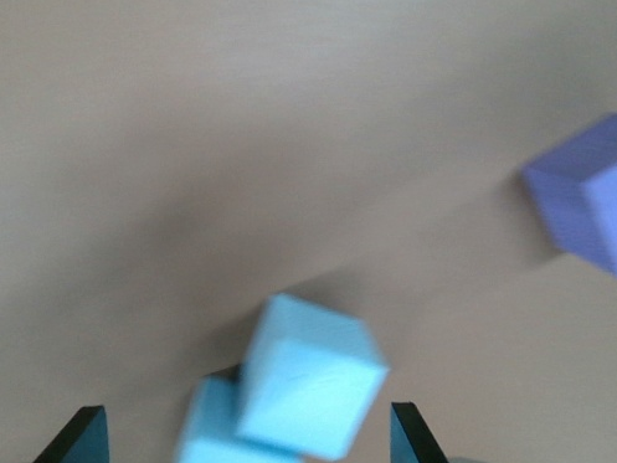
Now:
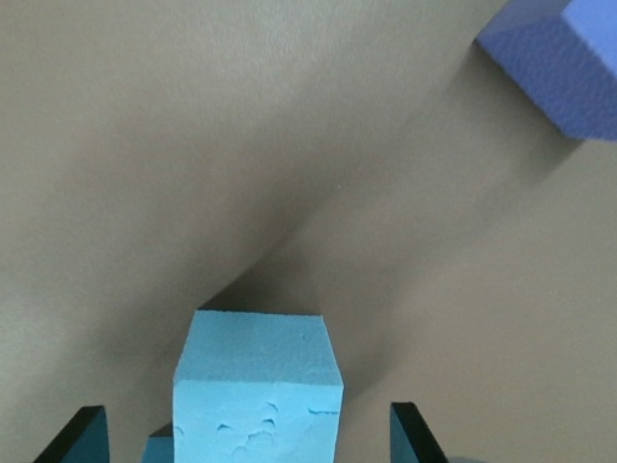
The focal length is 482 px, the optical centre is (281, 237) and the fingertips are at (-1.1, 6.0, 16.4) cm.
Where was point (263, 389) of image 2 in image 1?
[326, 358]
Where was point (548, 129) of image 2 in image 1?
[544, 238]
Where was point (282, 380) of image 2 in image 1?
[340, 356]
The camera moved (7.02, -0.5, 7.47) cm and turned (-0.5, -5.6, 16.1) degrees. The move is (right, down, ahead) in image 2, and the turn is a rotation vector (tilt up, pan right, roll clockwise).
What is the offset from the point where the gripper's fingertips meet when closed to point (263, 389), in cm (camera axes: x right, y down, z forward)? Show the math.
Same point in image 1: (326, 358)
Lens distortion: small
Corrected for the turn = (326, 358) rotated by (0.5, 5.6, -16.1) degrees = (405, 332)
Disparity in x = 405 − 263 = 142 px
Pixels from centre = 405 − 281 = 124 px
Depth = (focal length × move right − pixels from centre × move ahead) ÷ disparity = (482 × 7.02 − 124 × 7.47) ÷ 142 = (3383.64 − 926.28) ÷ 142 = 2457.36 ÷ 142 = 17.3 cm
Right of the camera = (x − centre x) × depth ÷ focal length = (263 − 281) × 17.3 ÷ 482 = -0.6 cm
Down from the camera = (y − centre y) × depth ÷ focal length = (389 − 237) × 17.3 ÷ 482 = 5.5 cm
From the fingertips = (right, down, depth) − fingertips = (-0.6, 5.5, 17.3) − (-1.1, 6.0, 16.4) = (0.5, -0.5, 0.9) cm
Between the fingers? maybe
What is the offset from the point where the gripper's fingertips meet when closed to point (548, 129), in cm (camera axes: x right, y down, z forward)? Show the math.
Same point in image 1: (544, 238)
Lens distortion: small
Corrected for the turn = (544, 238) rotated by (0.5, 5.6, -16.1) degrees = (597, 149)
Disparity in x = 597 − 548 = 49 px
Pixels from centre = 597 − 281 = 316 px
Depth = (focal length × move right − pixels from centre × move ahead) ÷ disparity = (482 × 7.02 − 316 × 7.47) ÷ 49 = (3383.64 − 2360.52) ÷ 49 = 1023.12 ÷ 49 = 20.9 cm
Right of the camera = (x − centre x) × depth ÷ focal length = (548 − 281) × 20.9 ÷ 482 = 11.6 cm
Down from the camera = (y − centre y) × depth ÷ focal length = (129 − 237) × 20.9 ÷ 482 = -4.7 cm
From the fingertips = (right, down, depth) − fingertips = (11.6, -4.7, 20.9) − (-1.1, 6.0, 16.4) = (12.7, -10.7, 4.5) cm
Between the fingers? no
